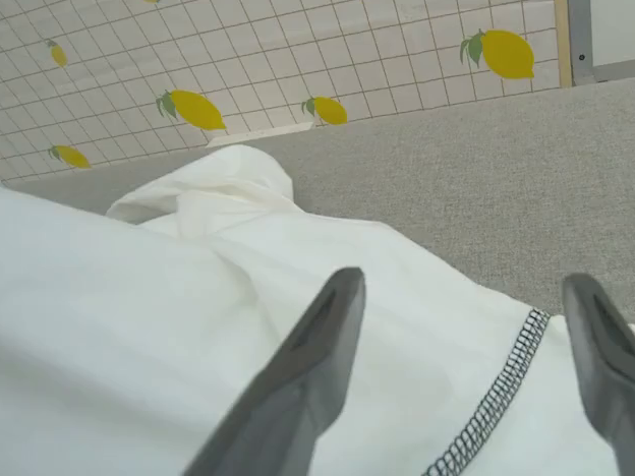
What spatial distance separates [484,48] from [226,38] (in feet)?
1.438

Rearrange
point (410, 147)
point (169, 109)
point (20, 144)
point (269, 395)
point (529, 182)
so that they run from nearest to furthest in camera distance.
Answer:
point (269, 395)
point (529, 182)
point (410, 147)
point (169, 109)
point (20, 144)

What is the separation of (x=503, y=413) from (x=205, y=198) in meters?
0.182

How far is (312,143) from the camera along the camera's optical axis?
0.380 m

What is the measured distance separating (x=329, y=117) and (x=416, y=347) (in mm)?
814

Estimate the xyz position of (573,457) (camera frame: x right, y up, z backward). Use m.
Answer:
(0.074, -0.065, -0.134)

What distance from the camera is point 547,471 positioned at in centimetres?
13.5

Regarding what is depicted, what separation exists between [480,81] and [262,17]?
1.233 feet

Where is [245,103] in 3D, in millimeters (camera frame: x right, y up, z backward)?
(-127, 251, -987)

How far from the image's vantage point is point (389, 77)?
0.863 metres

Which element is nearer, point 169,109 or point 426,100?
point 426,100

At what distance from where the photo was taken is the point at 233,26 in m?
0.892

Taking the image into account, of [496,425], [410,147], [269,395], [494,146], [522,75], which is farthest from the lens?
[522,75]

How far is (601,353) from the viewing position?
0.237ft

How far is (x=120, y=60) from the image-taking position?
1002 mm

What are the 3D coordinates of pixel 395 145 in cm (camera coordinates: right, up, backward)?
(5.1, 6.1, -32.7)

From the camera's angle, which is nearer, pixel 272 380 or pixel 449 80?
pixel 272 380

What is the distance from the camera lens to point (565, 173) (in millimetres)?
234

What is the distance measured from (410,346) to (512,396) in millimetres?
39

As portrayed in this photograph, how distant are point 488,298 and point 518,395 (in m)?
0.040

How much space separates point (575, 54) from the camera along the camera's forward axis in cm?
85.6

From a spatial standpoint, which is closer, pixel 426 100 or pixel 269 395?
pixel 269 395

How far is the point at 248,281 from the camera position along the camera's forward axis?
0.211m
